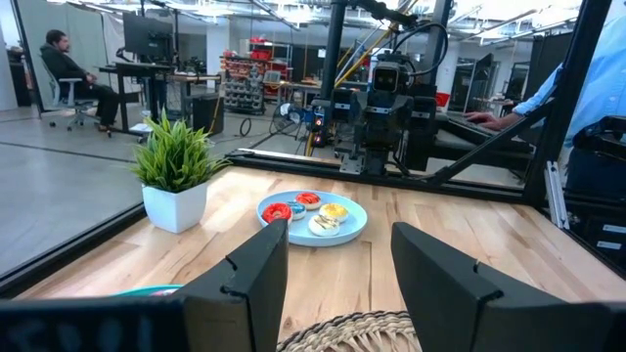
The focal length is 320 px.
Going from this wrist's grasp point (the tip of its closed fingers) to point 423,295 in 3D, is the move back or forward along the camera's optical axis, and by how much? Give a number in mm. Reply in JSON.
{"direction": "back", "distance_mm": 25}

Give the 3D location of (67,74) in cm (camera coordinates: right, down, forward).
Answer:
(-293.2, -123.9, 370.6)

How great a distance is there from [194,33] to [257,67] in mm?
1128

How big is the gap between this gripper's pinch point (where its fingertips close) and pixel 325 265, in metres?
0.379

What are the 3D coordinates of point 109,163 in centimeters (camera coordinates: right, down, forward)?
(-213.8, -16.2, 325.0)

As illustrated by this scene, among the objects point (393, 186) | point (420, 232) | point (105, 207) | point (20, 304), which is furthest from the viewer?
point (105, 207)

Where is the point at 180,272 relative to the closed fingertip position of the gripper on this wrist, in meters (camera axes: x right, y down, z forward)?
(-0.193, 0.106, 0.316)

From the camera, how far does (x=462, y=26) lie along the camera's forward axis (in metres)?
4.185

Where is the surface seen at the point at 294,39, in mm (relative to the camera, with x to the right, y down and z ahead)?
(-323, -2167, 4892)

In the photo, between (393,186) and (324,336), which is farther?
(393,186)

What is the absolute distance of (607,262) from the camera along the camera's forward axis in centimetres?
55.0

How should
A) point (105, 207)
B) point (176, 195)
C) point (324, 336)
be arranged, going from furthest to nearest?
point (105, 207) → point (176, 195) → point (324, 336)

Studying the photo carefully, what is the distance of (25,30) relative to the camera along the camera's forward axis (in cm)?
352.0

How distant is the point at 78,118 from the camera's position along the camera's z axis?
14.257 ft

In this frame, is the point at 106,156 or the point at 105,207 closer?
the point at 105,207

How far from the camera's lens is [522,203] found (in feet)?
2.547

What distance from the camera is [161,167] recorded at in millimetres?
470

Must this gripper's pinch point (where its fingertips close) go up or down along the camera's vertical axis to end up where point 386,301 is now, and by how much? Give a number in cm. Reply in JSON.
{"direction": "down", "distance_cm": 13.9}

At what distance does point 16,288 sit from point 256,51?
195.56 inches

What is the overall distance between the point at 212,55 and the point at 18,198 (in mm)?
3378

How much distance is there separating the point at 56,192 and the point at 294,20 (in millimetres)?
3776

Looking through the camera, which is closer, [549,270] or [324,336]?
[324,336]

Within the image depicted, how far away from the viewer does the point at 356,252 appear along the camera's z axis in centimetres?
51.3

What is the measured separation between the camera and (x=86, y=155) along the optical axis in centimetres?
341.2

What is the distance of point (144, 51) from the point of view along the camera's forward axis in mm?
3513

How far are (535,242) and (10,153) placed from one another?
4.554 metres
